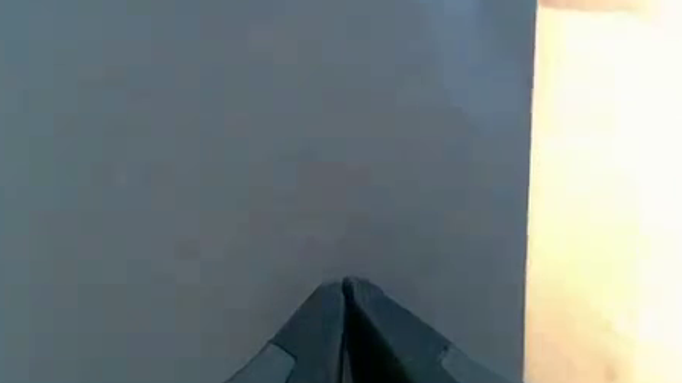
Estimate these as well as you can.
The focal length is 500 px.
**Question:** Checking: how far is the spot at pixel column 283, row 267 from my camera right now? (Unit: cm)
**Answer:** 9.7 centimetres

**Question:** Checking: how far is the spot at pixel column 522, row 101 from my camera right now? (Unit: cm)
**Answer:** 10.2 centimetres

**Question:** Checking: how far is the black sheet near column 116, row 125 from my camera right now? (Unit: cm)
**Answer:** 10.1 centimetres

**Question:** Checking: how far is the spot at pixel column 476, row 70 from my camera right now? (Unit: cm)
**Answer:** 10.4 centimetres

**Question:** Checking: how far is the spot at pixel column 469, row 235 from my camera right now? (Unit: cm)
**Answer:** 9.8 centimetres

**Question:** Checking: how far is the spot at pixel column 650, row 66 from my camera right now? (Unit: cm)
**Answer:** 10.5 centimetres

